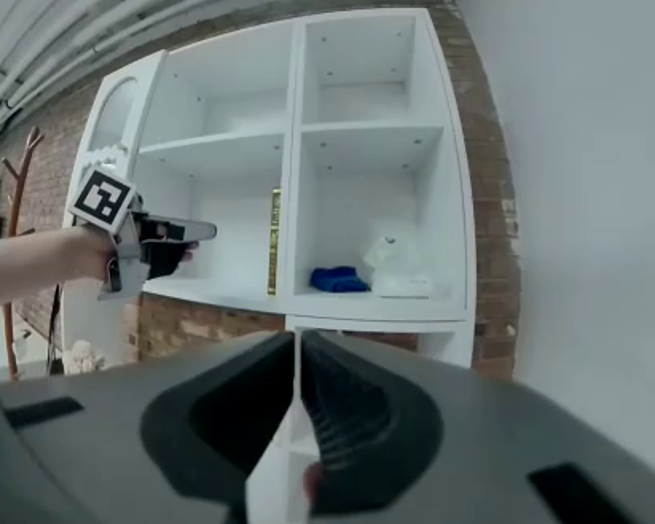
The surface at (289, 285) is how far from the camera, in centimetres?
38.6 centimetres from the camera.
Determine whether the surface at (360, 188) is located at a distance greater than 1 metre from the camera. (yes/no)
No.
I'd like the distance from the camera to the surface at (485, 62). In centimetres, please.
Its depth is about 60.7 centimetres.
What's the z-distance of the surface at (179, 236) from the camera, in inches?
I'd estimate 11.0 inches.
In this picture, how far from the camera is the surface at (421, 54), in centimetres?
Roughly 39.3 centimetres from the viewpoint.
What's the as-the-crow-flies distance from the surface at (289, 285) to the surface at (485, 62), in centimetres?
The distance is about 99.5 centimetres.
